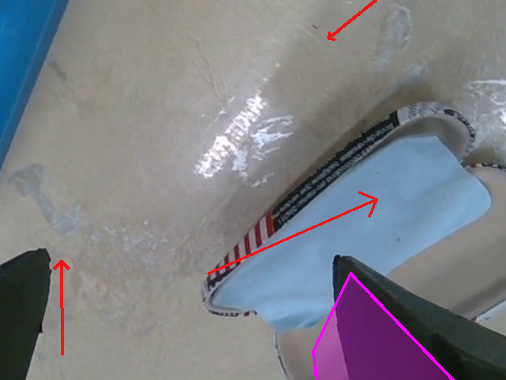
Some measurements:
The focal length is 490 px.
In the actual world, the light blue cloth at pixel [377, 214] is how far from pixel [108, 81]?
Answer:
16.7 cm
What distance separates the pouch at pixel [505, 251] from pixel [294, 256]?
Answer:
9.6 cm
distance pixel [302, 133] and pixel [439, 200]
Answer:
7.5 cm
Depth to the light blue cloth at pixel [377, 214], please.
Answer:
23.9 cm
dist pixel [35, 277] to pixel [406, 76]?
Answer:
18.7 cm
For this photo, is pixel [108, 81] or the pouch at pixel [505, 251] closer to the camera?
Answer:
the pouch at pixel [505, 251]
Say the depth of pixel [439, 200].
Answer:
23.4 cm
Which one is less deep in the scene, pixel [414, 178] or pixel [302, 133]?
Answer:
pixel [414, 178]
